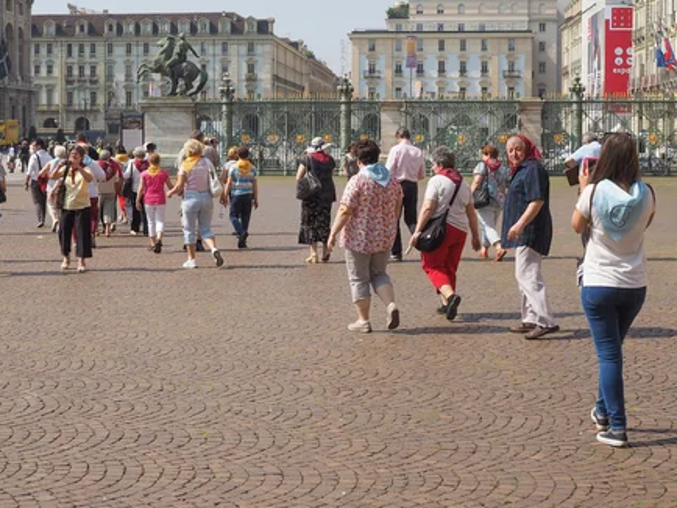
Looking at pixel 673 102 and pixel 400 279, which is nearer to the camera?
pixel 400 279

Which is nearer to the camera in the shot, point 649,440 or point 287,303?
point 649,440

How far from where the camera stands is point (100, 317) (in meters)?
12.2

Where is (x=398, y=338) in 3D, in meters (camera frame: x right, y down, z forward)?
(0.51, 0.72, 11.01)

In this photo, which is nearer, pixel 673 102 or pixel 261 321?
pixel 261 321

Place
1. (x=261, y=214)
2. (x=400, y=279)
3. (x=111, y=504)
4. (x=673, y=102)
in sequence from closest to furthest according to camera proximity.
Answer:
(x=111, y=504) → (x=400, y=279) → (x=261, y=214) → (x=673, y=102)

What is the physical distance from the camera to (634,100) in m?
46.4

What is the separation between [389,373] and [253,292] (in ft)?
16.3

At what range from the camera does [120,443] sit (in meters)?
7.29

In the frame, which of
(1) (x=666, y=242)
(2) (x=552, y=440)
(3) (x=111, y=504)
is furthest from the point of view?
(1) (x=666, y=242)

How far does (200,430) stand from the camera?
7.58 m

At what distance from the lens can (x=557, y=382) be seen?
9.08m

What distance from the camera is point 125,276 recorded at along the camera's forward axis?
51.9ft

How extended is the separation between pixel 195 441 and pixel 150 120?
38220 millimetres

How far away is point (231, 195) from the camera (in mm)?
19581

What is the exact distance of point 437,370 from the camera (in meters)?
9.54

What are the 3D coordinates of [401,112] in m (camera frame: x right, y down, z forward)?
(2.30, -5.14, 47.34)

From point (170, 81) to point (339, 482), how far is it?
131 ft

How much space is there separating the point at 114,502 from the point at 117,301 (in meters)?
7.39

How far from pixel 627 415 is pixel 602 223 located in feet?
4.58

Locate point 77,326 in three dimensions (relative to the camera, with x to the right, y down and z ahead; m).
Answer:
(-2.35, 0.65, 11.64)

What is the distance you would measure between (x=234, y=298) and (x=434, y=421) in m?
6.03

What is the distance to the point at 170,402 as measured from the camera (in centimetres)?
836
